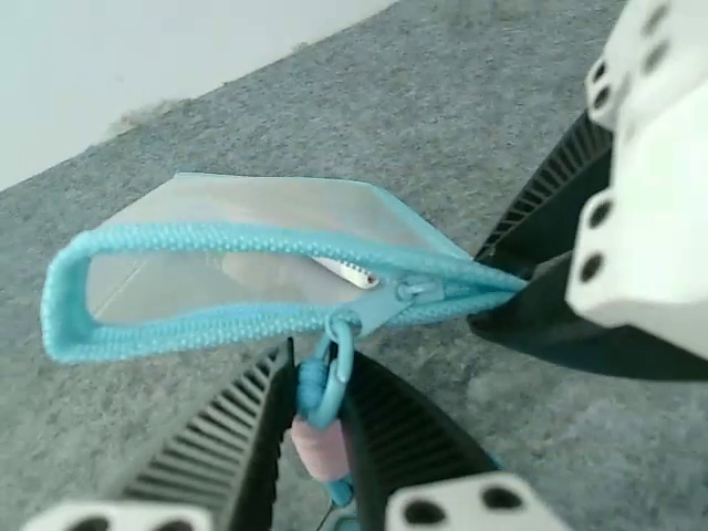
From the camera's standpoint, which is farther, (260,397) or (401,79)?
(401,79)

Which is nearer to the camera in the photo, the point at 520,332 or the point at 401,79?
the point at 520,332

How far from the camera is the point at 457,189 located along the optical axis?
0.286 meters

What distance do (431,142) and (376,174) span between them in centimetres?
4.2

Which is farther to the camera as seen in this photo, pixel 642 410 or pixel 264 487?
pixel 642 410

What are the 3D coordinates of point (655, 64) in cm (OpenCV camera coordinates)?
(5.0, -3.3, 8.2)

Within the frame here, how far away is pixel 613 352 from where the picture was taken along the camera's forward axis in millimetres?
97

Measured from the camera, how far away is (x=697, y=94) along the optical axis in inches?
2.85

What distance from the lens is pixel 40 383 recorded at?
0.261 meters

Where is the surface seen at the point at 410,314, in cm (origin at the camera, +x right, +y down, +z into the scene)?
(1.5, 1.2, 12.6)

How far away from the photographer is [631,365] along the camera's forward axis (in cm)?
9.8

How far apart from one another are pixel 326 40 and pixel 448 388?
1.063 feet

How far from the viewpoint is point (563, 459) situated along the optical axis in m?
0.189

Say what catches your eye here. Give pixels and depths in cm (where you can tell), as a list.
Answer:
- blue zipper pull cord (334,342)
- slider (415,290): 12.4 cm

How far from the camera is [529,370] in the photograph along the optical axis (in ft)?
0.699

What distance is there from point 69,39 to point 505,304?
0.350 m

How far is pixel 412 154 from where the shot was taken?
0.313 meters

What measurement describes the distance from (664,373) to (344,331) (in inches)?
2.55
